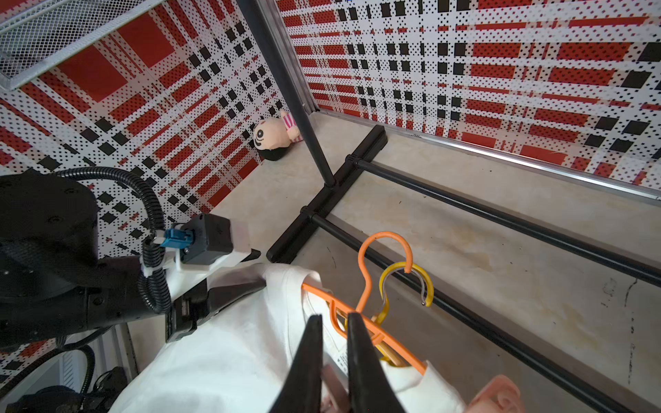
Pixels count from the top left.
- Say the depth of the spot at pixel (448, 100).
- 0.500 metres.
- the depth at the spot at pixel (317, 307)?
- 0.267 metres.
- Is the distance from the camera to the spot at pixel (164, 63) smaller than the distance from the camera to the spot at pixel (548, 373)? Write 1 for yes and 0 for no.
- 0
